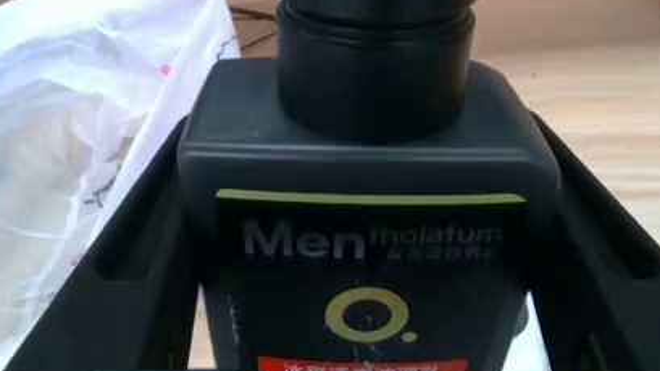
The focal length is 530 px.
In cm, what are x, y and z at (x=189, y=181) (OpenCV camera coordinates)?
(-2.2, -0.1, 8.4)

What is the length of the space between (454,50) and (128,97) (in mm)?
388

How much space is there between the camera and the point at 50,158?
458 mm

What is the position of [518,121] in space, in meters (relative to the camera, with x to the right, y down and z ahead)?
(0.032, -0.011, 0.089)

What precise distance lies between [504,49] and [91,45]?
331 mm

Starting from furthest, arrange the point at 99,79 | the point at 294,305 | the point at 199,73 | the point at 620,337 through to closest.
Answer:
the point at 99,79
the point at 199,73
the point at 294,305
the point at 620,337

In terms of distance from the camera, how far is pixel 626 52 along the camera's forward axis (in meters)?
0.39

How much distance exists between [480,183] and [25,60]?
1.307 feet

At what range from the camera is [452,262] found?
0.09 metres

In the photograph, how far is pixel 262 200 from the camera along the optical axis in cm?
8.3

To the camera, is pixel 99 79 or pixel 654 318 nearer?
pixel 654 318

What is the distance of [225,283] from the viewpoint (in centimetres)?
9.2

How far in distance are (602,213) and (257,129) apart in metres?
0.06

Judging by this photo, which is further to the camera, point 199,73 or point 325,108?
point 199,73

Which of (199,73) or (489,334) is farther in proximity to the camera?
(199,73)

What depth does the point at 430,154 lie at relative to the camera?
8.1cm

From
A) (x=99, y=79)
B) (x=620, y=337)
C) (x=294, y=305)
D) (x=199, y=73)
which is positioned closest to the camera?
(x=620, y=337)

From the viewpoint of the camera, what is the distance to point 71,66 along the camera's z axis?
40.5 centimetres

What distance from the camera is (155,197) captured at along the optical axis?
0.309 ft

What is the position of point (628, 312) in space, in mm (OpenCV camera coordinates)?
(40, 17, 73)

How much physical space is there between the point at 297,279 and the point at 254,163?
0.02m

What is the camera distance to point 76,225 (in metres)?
0.42

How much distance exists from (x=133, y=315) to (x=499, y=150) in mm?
58
